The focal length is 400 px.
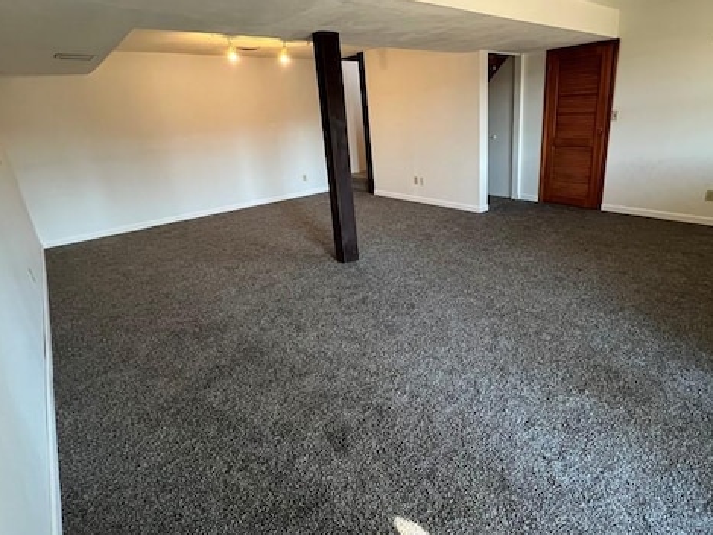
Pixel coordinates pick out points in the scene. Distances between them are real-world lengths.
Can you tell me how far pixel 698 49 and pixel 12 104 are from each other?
739 centimetres

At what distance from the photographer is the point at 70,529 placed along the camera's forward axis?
1.68 metres

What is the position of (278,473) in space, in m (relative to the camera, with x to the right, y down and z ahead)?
(-0.30, 0.84, 1.76)

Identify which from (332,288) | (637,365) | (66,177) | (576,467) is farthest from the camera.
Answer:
(66,177)

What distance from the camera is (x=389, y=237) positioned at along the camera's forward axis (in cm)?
451

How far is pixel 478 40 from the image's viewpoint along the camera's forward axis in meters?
3.76

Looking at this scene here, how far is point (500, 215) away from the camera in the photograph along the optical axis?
195 inches

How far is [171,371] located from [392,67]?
4819 millimetres

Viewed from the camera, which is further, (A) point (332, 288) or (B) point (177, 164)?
(B) point (177, 164)

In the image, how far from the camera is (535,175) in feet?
17.6

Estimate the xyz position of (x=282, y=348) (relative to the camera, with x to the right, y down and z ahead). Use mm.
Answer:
(-448, 504, 2652)

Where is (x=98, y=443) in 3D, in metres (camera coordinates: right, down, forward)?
(-1.18, 0.81, 2.09)

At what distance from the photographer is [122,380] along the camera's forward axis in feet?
8.30

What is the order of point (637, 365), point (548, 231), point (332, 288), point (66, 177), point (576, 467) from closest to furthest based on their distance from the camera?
point (576, 467) < point (637, 365) < point (332, 288) < point (548, 231) < point (66, 177)

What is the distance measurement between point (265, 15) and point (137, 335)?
2.33 meters

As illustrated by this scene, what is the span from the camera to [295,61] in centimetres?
646

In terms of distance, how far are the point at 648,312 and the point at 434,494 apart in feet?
6.62

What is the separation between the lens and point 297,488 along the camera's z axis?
1.68 meters

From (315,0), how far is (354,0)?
0.76ft

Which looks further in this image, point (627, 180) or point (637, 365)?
point (627, 180)

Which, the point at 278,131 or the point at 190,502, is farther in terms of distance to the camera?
the point at 278,131

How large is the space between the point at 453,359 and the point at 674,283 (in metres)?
2.01

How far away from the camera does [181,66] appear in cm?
558
